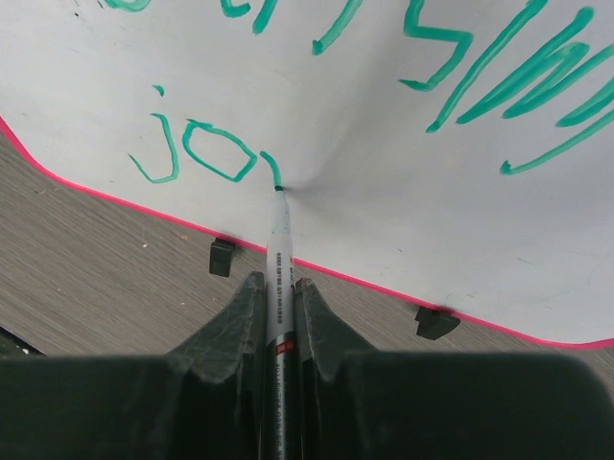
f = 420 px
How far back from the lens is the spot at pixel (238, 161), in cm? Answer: The distance between the lens and the spot at pixel (238, 161) is 17.7 cm.
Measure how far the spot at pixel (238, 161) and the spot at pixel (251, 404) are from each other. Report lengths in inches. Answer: As the crow flies, the spot at pixel (238, 161) to the spot at pixel (251, 404) is 4.5 in.
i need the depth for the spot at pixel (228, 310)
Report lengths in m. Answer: The spot at pixel (228, 310) appears at a camera distance of 0.109 m.
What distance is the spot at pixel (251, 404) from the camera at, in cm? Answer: The spot at pixel (251, 404) is at a depth of 8.7 cm.
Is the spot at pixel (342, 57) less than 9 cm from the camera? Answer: no
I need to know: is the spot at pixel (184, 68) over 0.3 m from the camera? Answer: no
